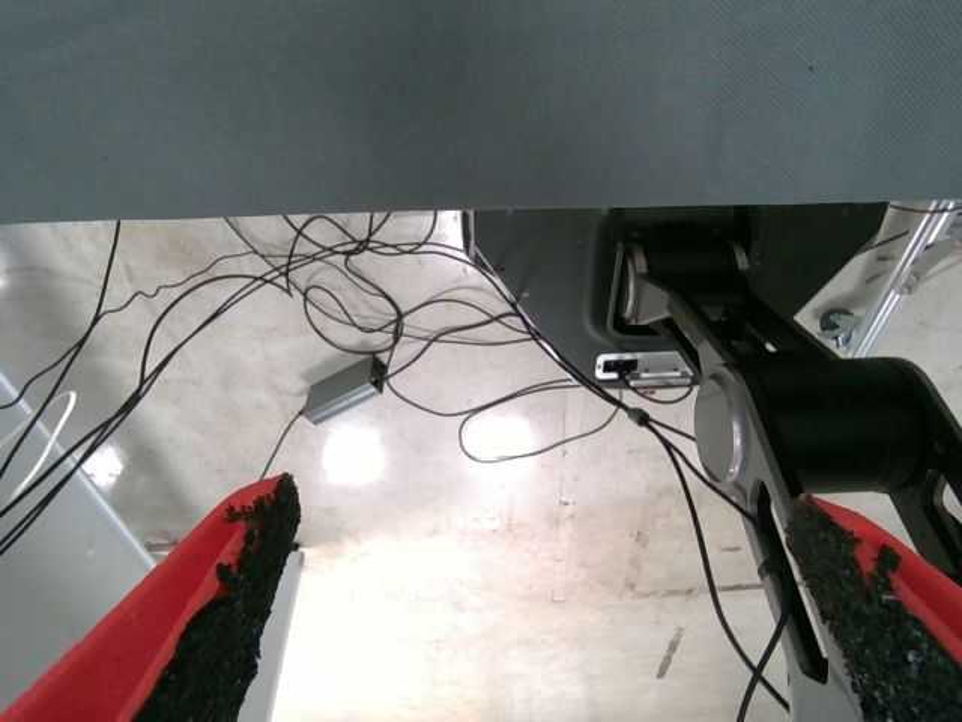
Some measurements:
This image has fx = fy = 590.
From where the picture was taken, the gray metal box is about 1370 mm away.
